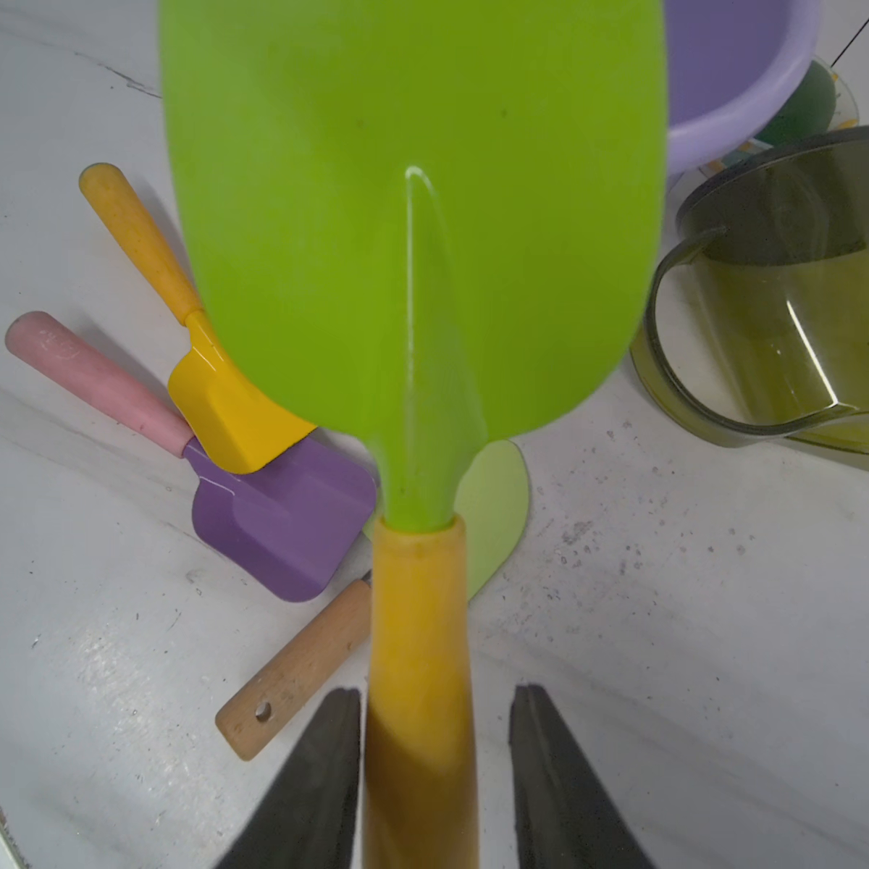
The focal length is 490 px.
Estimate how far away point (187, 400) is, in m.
0.27
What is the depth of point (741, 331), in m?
0.28
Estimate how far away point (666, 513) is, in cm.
28.3
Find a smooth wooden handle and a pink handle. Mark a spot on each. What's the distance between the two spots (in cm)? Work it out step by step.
Smooth wooden handle: at (105, 188), depth: about 28.3 cm
Pink handle: at (43, 342), depth: about 24.8 cm
Difference in the image plane: about 9.0 cm
Depth difference = 28.3 - 24.8 = 3.5 cm
Straight-line distance = sqrt(difference in the image plane^2 + depth difference^2) = sqrt(9.0^2 + 3.5^2) = 9.7 cm
